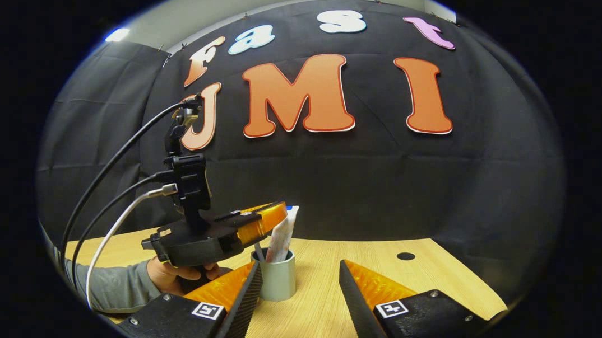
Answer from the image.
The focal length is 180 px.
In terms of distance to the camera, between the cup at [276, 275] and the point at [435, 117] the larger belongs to the point at [435, 117].
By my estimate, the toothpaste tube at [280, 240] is 10 in from the camera.
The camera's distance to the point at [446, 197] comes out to 16 in.
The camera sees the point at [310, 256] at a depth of 16 in.
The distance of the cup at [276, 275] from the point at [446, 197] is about 20 in.
